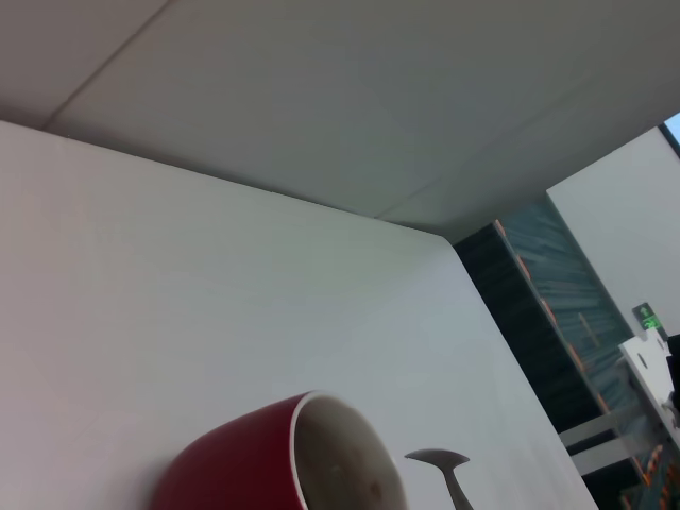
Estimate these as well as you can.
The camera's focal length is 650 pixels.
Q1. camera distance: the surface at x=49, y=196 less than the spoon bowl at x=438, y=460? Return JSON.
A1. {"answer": true}

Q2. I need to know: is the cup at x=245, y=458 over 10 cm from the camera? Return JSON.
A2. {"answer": true}

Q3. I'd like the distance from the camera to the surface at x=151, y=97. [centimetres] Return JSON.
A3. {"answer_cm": 38.6}

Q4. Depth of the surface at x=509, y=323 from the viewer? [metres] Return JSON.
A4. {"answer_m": 3.553}

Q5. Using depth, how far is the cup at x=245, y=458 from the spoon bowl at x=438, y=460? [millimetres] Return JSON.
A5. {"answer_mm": 315}

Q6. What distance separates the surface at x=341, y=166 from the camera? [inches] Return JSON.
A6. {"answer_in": 22.7}

